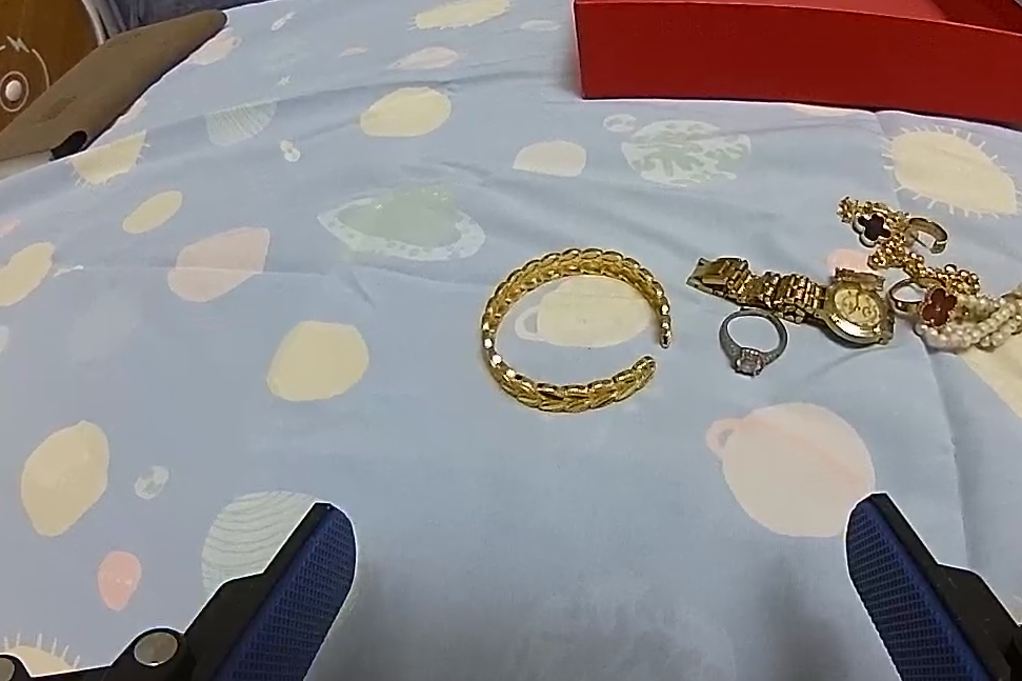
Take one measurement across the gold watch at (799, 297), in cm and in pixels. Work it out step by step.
Physical size ≈ 6.7 cm
Edges: (688, 278), (894, 315)
Size in the image = √((894 − 688)² + (315 − 278)²) = 209 px
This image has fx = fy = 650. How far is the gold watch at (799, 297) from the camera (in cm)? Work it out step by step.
Distance = focal length × physical size ÷ size in the image = 650 × 6.7 ÷ 209 = 20.8 cm
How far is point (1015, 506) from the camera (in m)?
0.148
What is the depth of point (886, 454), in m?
0.163
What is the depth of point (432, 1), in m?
0.400
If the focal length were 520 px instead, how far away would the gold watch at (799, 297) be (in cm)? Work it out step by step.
Distance = focal length × physical size ÷ size in the image = 520 × 6.7 ÷ 209 = 16.7 cm
